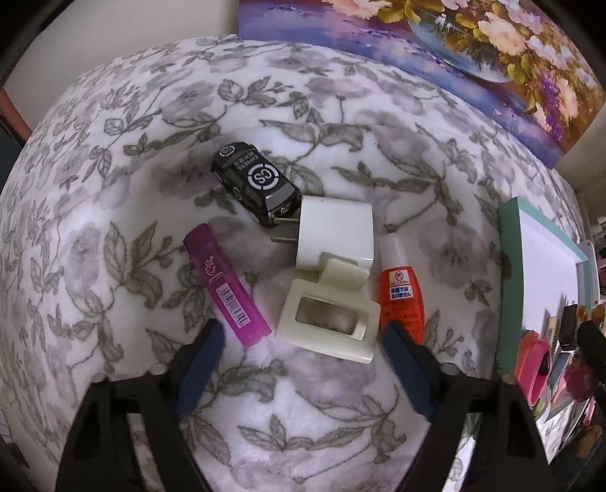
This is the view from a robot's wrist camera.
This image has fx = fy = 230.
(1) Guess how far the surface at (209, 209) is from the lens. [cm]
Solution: 14.9
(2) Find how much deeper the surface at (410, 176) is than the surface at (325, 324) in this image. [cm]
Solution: 5.0
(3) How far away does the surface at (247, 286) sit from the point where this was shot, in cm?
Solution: 14.0
